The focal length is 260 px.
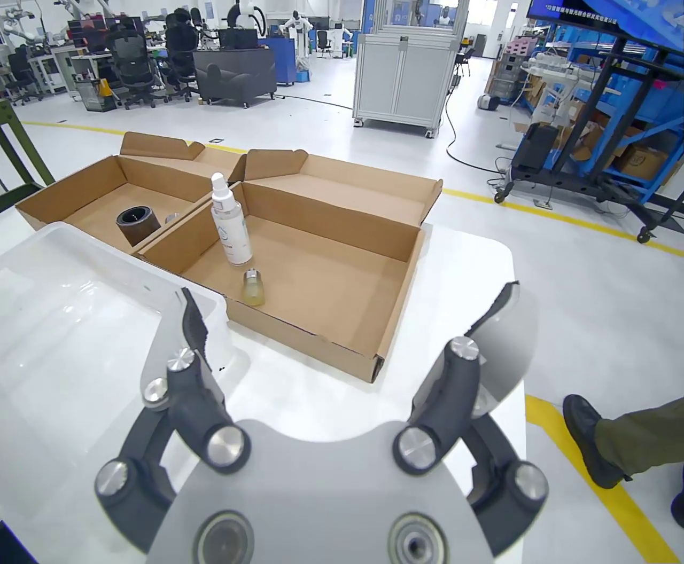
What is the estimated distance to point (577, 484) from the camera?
2.268 feet

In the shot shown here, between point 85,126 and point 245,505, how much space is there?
449.3 cm

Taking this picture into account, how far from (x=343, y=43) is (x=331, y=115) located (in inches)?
150.40

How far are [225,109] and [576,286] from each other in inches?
162.61

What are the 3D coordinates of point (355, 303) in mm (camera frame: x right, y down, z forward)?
(32, 43, 353)

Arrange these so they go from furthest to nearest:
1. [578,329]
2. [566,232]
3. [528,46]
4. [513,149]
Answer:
1. [528,46]
2. [513,149]
3. [566,232]
4. [578,329]

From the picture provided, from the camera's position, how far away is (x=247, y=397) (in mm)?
266

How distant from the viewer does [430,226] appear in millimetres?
481

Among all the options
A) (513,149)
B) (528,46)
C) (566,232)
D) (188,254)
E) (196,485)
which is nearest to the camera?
(196,485)

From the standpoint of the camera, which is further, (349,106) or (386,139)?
(349,106)

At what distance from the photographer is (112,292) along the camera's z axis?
0.36m

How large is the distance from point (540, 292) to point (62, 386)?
64.16 inches

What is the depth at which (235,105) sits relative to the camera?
139.08 inches

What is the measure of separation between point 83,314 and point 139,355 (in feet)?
0.40

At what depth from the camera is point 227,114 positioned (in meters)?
3.21

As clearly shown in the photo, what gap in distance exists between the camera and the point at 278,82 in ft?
14.05

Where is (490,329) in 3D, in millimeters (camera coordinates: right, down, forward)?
(52, 18, 80)

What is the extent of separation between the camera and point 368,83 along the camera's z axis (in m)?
2.51

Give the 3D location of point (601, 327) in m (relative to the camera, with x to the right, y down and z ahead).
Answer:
(1.244, 0.251, 1.063)

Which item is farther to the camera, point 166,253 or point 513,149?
point 513,149

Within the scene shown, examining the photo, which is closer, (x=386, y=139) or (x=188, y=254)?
(x=188, y=254)

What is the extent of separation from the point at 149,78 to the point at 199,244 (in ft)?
15.48

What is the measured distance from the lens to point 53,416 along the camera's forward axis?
246 mm
